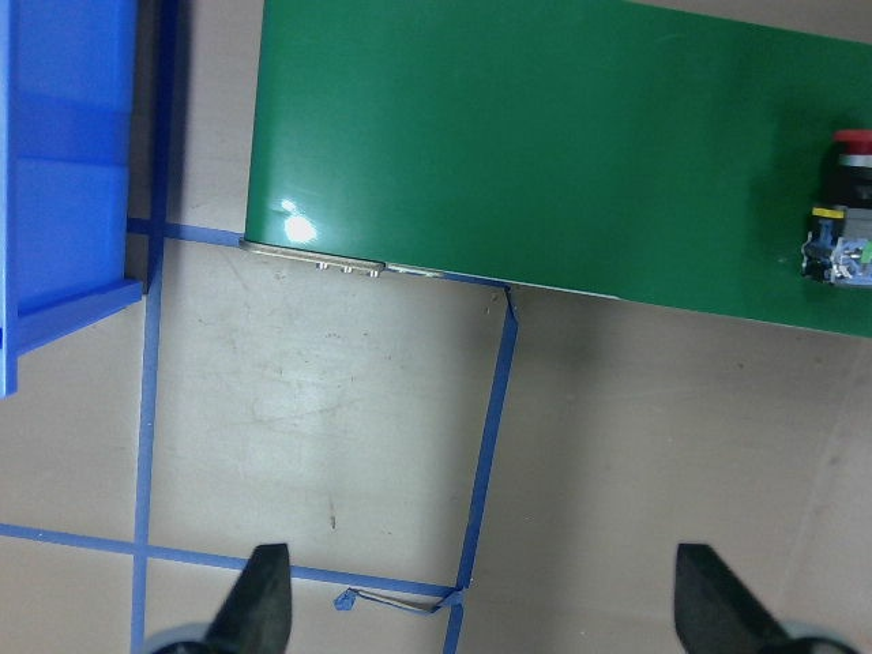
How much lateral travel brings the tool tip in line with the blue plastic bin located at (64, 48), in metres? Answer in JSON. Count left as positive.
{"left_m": 0.199}

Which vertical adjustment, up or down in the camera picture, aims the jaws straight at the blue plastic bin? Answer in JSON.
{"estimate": "up"}

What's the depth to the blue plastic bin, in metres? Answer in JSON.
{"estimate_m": 0.312}

